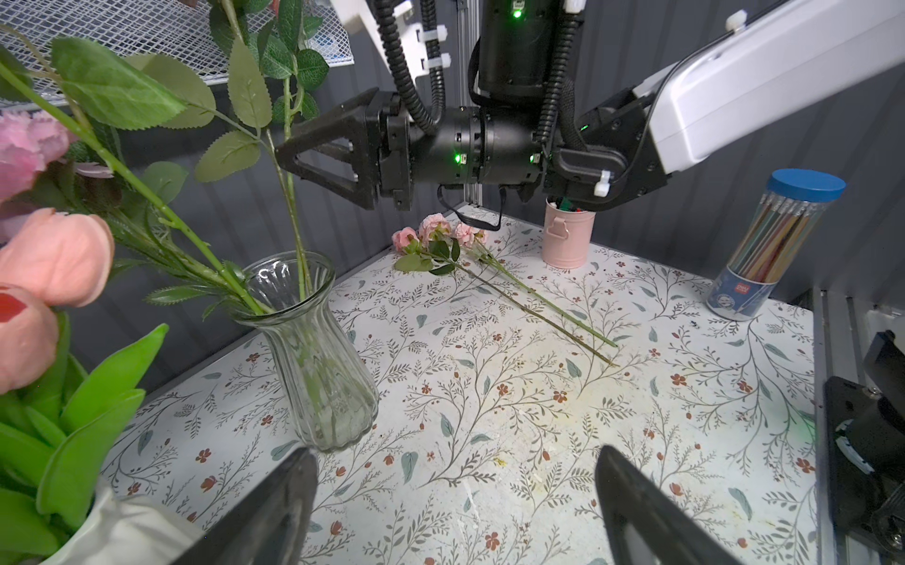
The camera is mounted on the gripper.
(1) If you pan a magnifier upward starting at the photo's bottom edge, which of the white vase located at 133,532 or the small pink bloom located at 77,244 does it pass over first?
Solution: The white vase
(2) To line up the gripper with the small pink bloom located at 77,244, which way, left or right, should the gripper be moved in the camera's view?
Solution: Left
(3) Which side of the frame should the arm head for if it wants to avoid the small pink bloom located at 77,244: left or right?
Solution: Right
